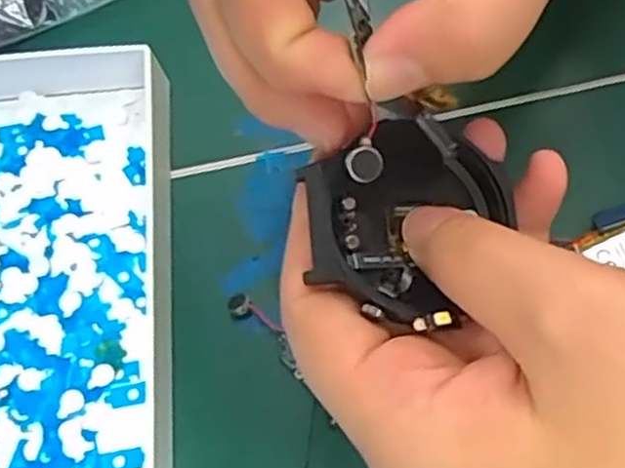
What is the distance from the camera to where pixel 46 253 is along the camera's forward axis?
0.267 metres

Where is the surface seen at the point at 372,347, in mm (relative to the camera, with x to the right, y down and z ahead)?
(13, 24, 160)

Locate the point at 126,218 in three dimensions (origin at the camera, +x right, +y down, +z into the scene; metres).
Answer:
(-0.065, -0.006, 0.271)

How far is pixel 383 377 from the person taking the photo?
0.501 ft

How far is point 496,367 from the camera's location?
0.482 feet

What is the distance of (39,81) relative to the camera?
0.288m

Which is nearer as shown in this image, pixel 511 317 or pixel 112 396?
pixel 511 317

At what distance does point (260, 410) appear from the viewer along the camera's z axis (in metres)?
0.272

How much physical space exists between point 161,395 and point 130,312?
3.0 centimetres

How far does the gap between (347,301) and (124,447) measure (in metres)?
0.117

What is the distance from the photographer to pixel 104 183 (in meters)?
0.276

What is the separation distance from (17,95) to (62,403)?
117 millimetres

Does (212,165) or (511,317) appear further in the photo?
(212,165)

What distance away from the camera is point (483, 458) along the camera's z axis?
13.7 centimetres

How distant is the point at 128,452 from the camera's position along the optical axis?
0.248m

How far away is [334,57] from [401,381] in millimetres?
68

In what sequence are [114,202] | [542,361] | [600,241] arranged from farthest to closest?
[114,202] → [600,241] → [542,361]

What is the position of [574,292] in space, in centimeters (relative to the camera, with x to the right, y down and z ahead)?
(4.8, 1.1, 13.2)

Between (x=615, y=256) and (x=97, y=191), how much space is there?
18.3 cm

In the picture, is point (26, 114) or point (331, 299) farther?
point (26, 114)

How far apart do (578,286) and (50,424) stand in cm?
18.5

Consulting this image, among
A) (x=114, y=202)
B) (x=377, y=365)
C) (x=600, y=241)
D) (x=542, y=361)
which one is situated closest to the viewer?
(x=542, y=361)

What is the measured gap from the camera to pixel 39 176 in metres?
0.278
